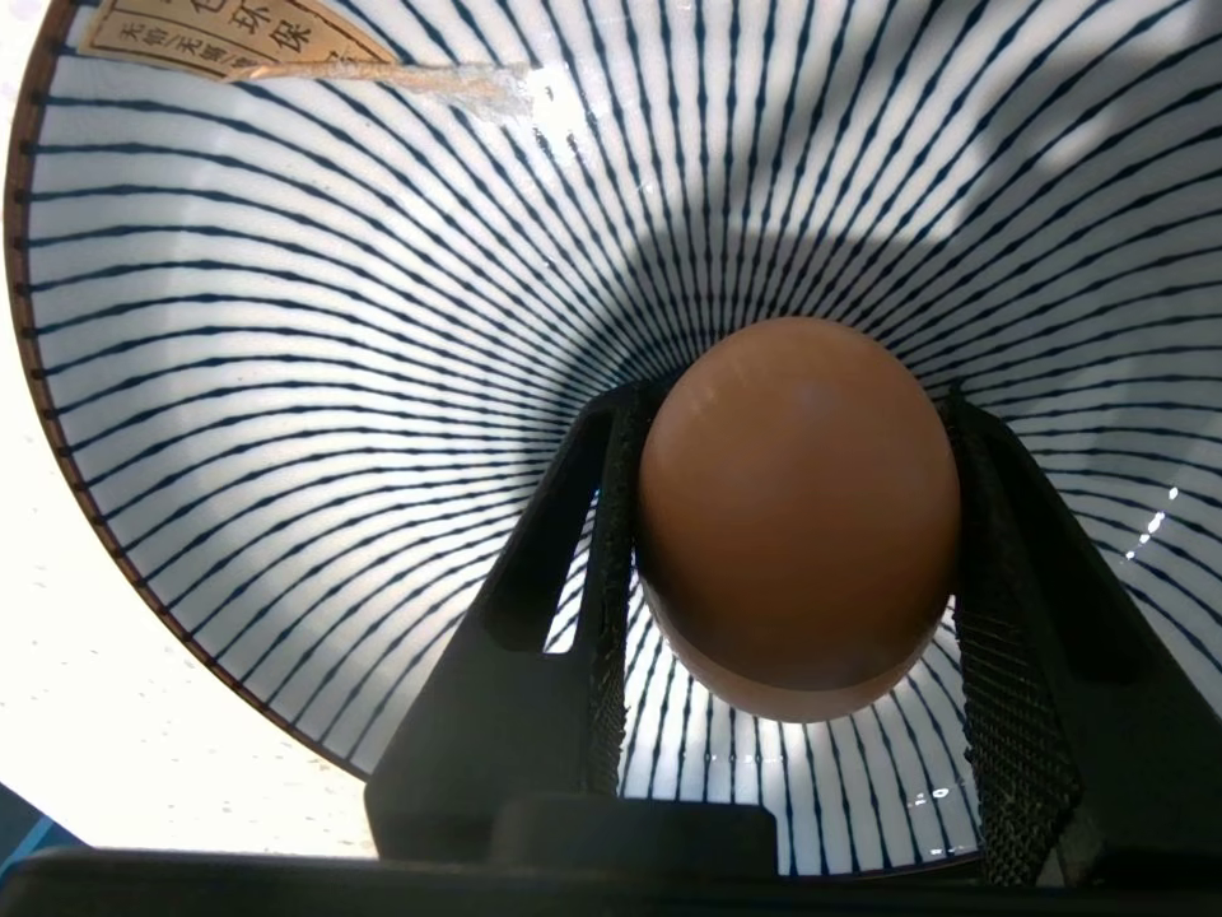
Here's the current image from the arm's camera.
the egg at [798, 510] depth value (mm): 98
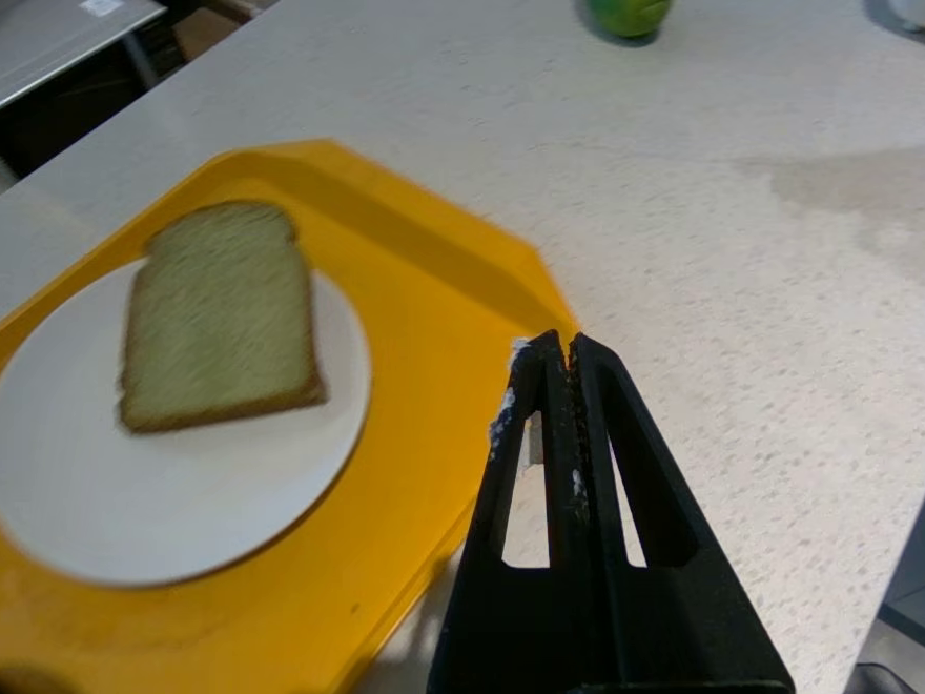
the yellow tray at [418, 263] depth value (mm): 432
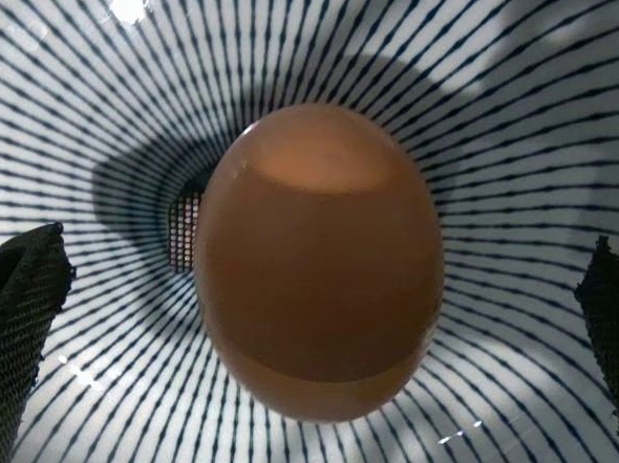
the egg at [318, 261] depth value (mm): 103
